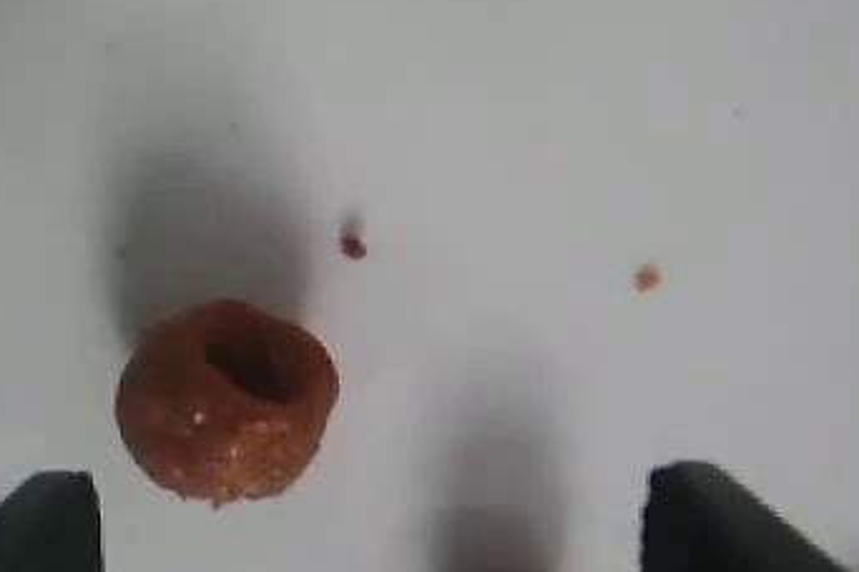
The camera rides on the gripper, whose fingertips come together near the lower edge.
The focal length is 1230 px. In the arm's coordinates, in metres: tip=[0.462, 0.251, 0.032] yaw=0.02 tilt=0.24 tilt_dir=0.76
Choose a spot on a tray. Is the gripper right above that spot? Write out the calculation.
Tray: pixel (11, 1)
Where the gripper would land: (329, 448)
Offset right in the picture ≈ -0.037 m
Offset up in the picture ≈ 0.052 m
Picture right, in the arm's axes = (cos(yaw), sin(yaw)) = (cos(0.02), sin(0.02)) = (1.000, 0.020)
Picture up, in the arm's axes = (-sin(yaw), cos(yaw)) = (-0.020, 1.000)
Move = offset right × picture right + offset up × picture up = -0.037 × (1.000, 0.020) + 0.052 × (-0.020, 1.000) = (-0.038, 0.051) m
Target = tip + move = (0.462, 0.251) + (-0.038, 0.051) = (0.424, 0.302) m
Length of the move = √((-0.038)² + 0.051²) = 0.064 m
Lined up (within 0.02 m)? 0.064 ≥ 0.02, so no
